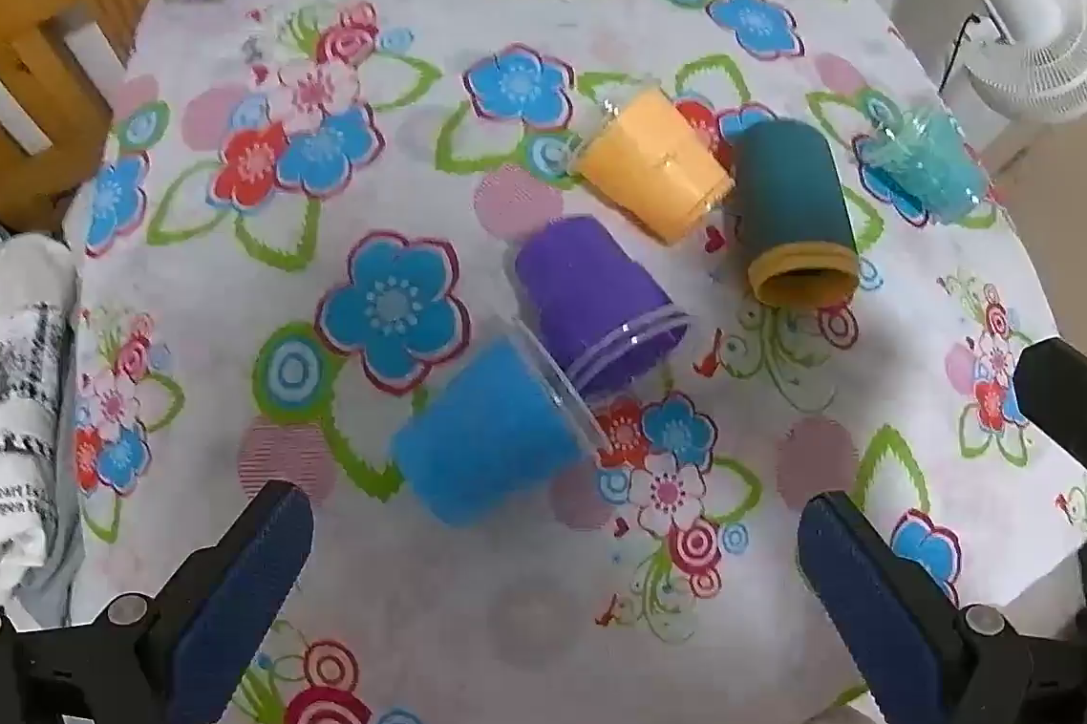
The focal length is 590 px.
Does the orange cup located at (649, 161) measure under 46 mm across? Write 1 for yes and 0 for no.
0

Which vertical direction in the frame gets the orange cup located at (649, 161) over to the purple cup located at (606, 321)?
down

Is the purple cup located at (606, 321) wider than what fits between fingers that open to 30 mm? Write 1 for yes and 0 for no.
1

